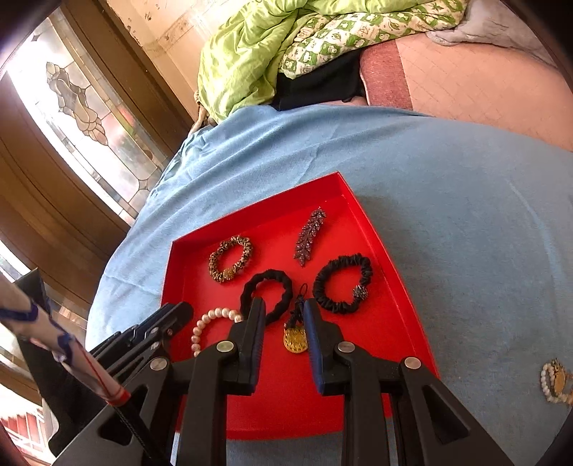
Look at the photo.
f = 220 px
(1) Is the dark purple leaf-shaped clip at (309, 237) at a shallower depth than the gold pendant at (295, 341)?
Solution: no
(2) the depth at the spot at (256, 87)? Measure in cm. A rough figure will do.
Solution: 45
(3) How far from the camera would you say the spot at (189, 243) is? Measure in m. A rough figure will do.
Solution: 0.28
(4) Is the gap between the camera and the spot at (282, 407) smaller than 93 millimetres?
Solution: no
